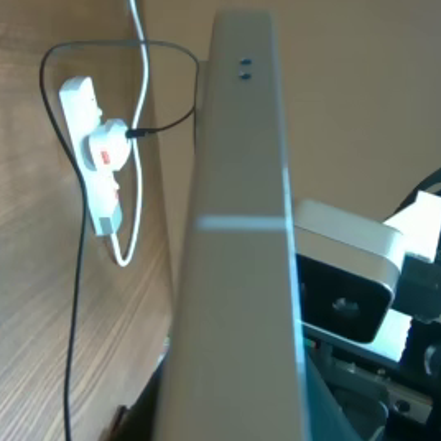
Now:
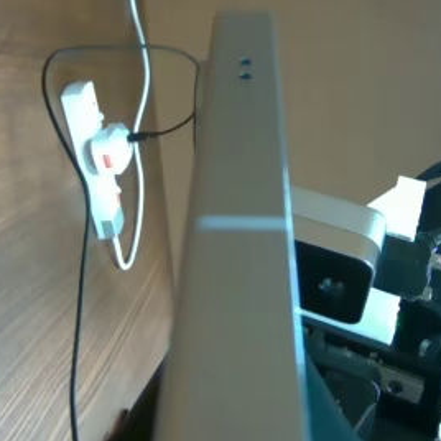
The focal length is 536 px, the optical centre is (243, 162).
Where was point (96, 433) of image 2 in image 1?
[93, 430]
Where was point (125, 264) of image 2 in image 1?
[123, 260]
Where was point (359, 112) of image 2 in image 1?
[358, 109]
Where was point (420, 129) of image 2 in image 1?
[419, 126]
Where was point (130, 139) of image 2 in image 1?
[129, 135]
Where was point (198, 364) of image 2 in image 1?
on the gripper
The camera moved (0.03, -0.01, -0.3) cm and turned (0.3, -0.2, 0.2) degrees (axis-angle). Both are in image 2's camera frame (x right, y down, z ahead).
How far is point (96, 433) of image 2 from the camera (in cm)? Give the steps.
Same point in image 1: (93, 430)
Lens distortion: small
With the camera's turn undone = (93, 430) rotated by (-0.3, 0.2, -0.2) degrees = (96, 434)
Parallax in y = 434 − 433 = 1 px, too small to triangulate
Estimated depth ≈ 63.6 cm
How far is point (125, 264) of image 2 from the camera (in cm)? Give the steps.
Same point in image 1: (123, 260)
Lens distortion: small
With the camera's turn undone = (123, 260) rotated by (-0.3, 0.2, -0.2) degrees = (125, 263)
Parallax in y = 263 − 264 = -1 px, too small to triangulate
Estimated depth ≈ 78.2 cm
